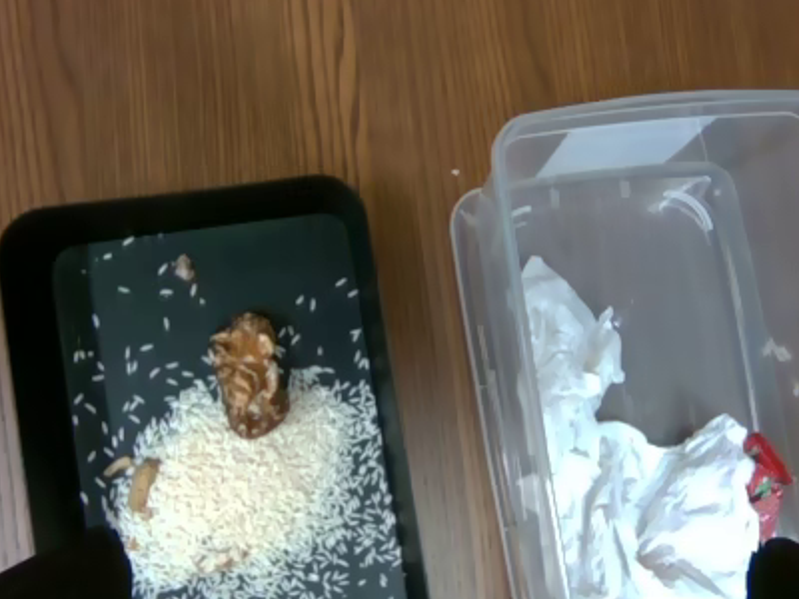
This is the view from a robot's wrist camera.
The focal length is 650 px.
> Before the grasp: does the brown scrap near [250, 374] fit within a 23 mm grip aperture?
no
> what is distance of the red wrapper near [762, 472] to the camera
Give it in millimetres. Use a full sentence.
In camera coordinates, the red wrapper near [762, 472] has a depth of 362 mm.
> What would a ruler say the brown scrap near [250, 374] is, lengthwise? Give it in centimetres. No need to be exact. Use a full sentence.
In real life, the brown scrap near [250, 374] is about 7 cm long.
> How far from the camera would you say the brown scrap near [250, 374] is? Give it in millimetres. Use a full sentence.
The camera is separated from the brown scrap near [250, 374] by 355 mm.
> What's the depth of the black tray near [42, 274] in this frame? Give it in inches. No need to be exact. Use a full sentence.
The camera is separated from the black tray near [42, 274] by 14 in.
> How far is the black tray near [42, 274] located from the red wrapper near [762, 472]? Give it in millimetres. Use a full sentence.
Between the black tray near [42, 274] and the red wrapper near [762, 472], the distance is 413 mm.
